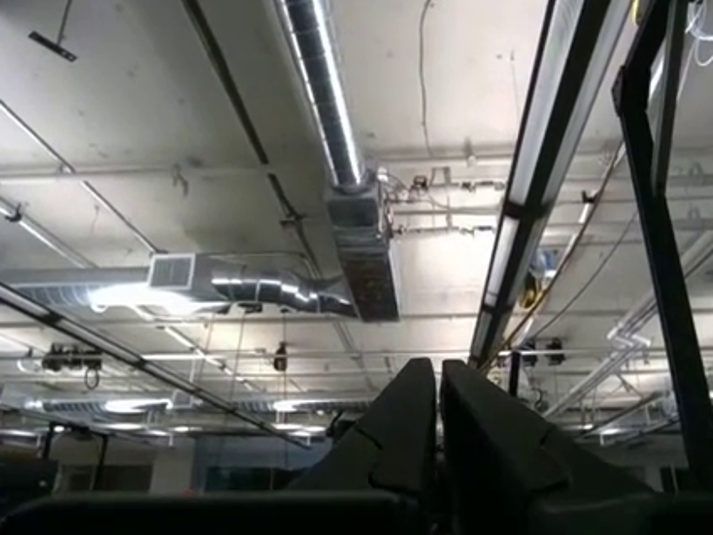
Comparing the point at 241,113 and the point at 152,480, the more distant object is the point at 152,480.
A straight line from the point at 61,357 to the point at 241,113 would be 3.7 metres long.
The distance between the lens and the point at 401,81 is 2.3 metres.
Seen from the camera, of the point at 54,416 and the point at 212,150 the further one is the point at 54,416.
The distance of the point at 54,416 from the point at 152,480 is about 1.1 metres.
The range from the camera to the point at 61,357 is 5.1 metres.
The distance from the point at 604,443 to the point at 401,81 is 4.1 metres.
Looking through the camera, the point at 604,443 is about 4.8 metres away.
